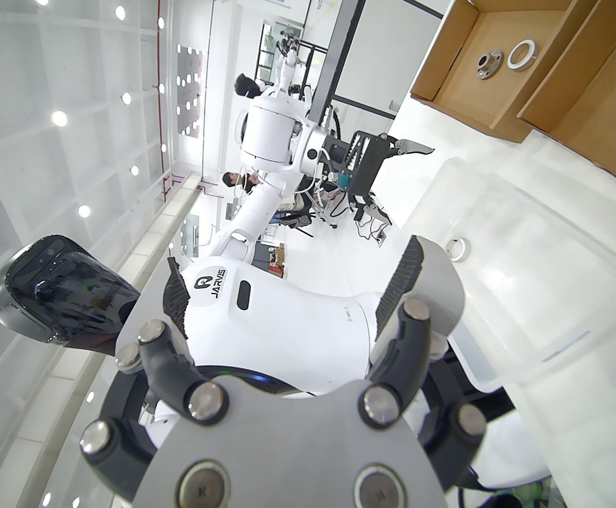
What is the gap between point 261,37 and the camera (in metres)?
4.315

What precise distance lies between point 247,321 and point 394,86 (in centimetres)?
102.0

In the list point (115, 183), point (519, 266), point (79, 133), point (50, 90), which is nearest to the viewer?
point (519, 266)

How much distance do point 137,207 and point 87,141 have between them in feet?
5.413

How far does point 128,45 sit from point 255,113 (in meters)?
5.121

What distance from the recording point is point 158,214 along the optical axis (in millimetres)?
5380

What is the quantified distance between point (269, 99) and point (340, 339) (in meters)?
0.430

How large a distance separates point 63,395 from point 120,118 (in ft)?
14.424

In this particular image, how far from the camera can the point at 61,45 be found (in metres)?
2.509

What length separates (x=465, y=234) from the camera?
42.2 centimetres

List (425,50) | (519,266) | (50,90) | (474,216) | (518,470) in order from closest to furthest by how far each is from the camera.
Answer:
(519,266) < (474,216) < (518,470) < (425,50) < (50,90)

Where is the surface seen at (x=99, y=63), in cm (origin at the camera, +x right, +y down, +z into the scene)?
(-282.2, -261.6, 312.6)

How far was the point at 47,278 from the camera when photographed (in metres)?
0.372

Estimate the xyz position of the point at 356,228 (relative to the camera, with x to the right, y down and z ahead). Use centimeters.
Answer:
(64.7, -16.5, 247.5)

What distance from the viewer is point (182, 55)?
4.536 metres

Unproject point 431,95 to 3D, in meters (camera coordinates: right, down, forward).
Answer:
(0.348, -0.377, 0.560)

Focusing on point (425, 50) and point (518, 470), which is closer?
point (518, 470)

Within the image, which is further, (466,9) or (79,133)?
(79,133)

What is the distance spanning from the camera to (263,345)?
15.34 inches

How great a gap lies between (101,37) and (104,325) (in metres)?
4.676

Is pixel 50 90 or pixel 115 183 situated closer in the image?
pixel 50 90

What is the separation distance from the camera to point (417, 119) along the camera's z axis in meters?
0.631

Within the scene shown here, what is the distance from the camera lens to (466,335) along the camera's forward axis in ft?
1.248
